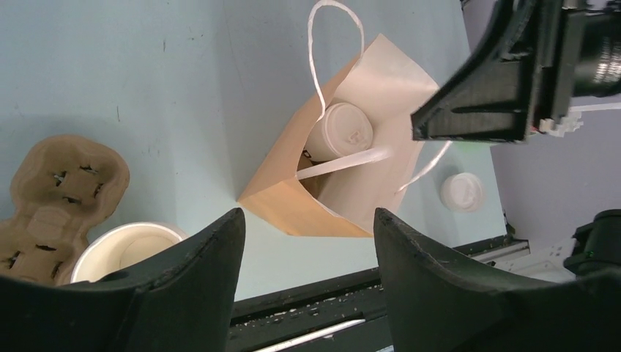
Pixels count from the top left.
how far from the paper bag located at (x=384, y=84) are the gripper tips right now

33.3 cm

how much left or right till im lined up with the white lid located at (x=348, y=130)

Right: 5.8 cm

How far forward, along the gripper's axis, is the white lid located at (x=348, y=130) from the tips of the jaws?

28.1 cm

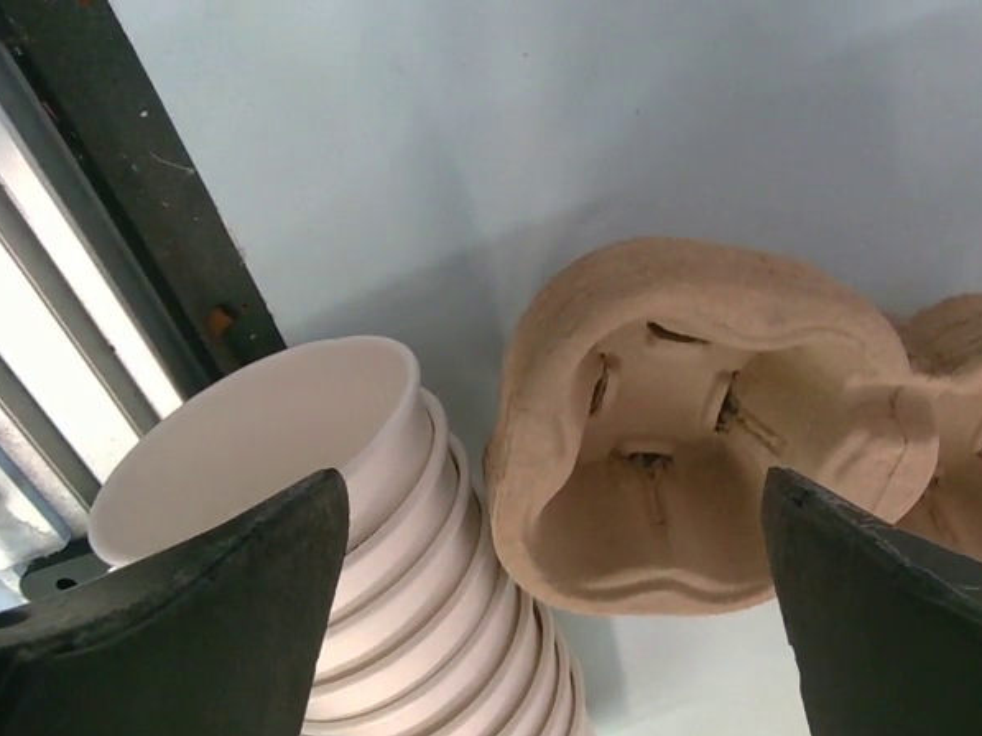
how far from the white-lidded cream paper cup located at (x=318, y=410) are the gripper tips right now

7.7 cm

